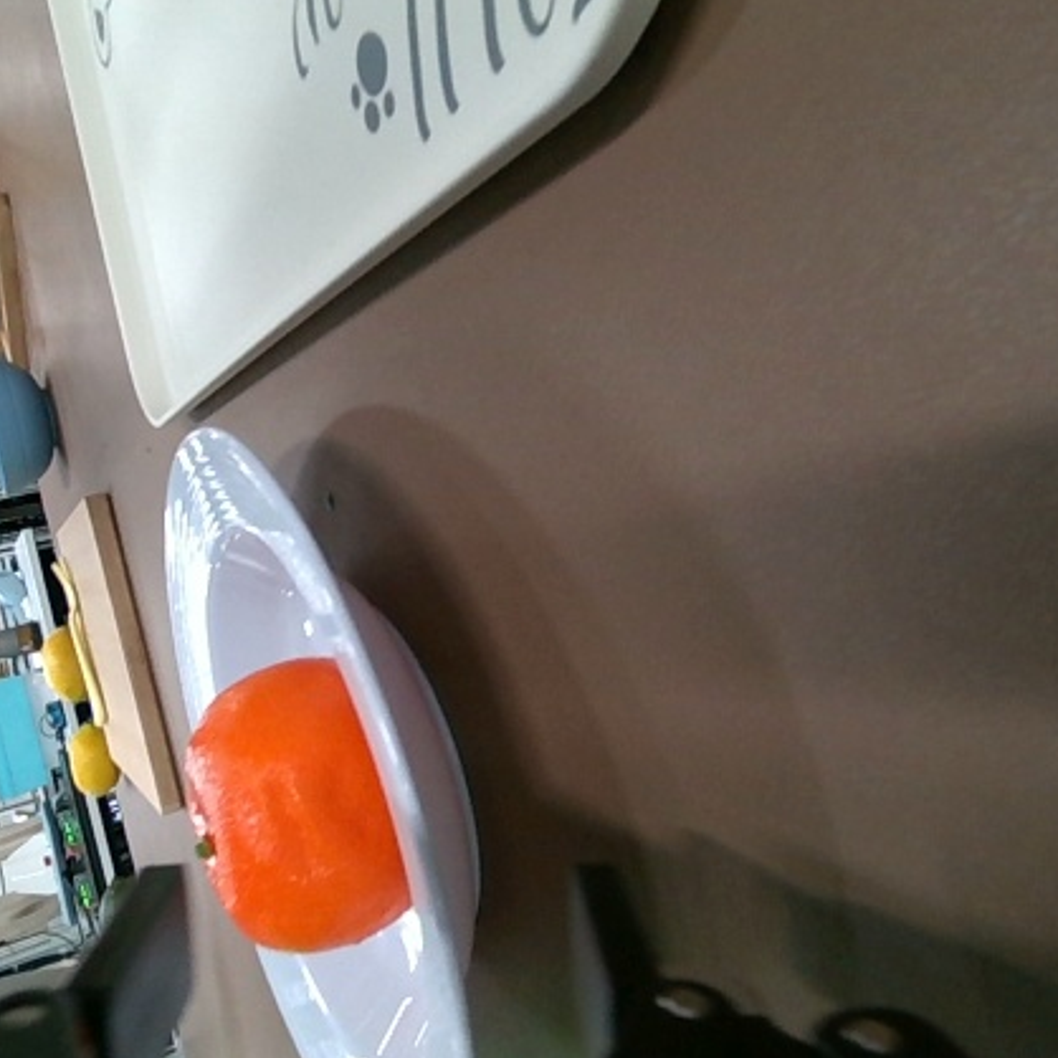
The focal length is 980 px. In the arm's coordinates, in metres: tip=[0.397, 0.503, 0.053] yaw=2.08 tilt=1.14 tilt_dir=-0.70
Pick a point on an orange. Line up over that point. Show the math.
Orange: pixel (292, 803)
Where the gripper would land: (621, 810)
Error right in the image ~ -0.060 m
Error up in the image ~ -0.025 m
Image right, in the arm's axes = (cos(yaw), sin(yaw)) = (cos(2.08), sin(2.08)) = (-0.487, 0.873)
Image up, in the arm's axes = (-sin(yaw), cos(yaw)) = (-0.873, -0.487)
Move = error right * image right + error up * image up = -0.060 * (-0.487, 0.873) + (-0.025) * (-0.873, -0.487) = (0.051, -0.040) m
Target = tip + move = (0.397, 0.503) + (0.051, -0.040) = (0.448, 0.463) m
Distance to move = sqrt(0.051**2 + (-0.040)**2) = 0.065 m
Lined up already (within 0.02 m)? 0.065 >= 0.02, so no
